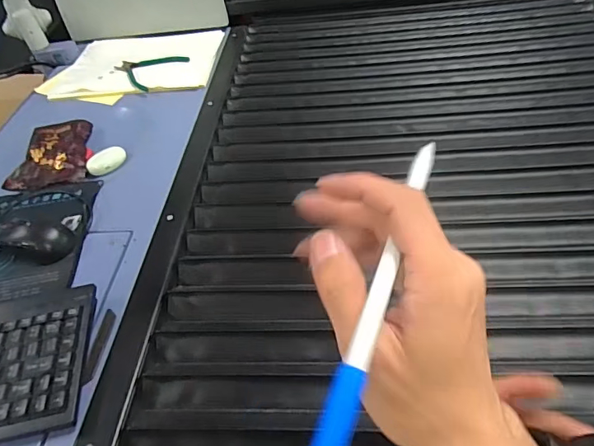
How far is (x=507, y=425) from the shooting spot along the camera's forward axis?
230 mm

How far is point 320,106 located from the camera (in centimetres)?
78.2

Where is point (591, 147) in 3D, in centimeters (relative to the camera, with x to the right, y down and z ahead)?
(40.4, -10.6, 62.8)

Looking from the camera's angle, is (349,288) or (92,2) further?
(92,2)

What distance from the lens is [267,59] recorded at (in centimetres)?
90.8

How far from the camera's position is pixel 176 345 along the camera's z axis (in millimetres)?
492

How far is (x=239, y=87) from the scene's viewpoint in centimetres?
83.6

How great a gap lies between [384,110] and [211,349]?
47.7cm

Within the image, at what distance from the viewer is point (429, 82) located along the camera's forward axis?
0.791m

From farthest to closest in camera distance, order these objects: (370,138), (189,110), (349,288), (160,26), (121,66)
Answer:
(160,26), (121,66), (189,110), (370,138), (349,288)

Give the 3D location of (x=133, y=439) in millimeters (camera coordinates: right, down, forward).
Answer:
(-146, 193, 427)

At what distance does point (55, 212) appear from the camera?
623 mm

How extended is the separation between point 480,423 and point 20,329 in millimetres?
458

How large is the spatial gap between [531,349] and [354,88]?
0.519 m

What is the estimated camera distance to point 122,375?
464 millimetres

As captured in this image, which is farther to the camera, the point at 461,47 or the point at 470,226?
the point at 461,47

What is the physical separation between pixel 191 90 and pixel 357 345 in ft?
2.410

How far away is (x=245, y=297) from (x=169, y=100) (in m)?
0.452

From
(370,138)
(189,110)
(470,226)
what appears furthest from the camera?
(189,110)

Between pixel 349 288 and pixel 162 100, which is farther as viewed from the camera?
pixel 162 100

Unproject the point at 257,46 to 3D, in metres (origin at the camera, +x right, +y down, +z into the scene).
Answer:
(-0.084, -0.376, 0.947)

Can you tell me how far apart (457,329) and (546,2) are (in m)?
0.997

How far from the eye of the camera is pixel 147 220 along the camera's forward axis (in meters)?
0.613
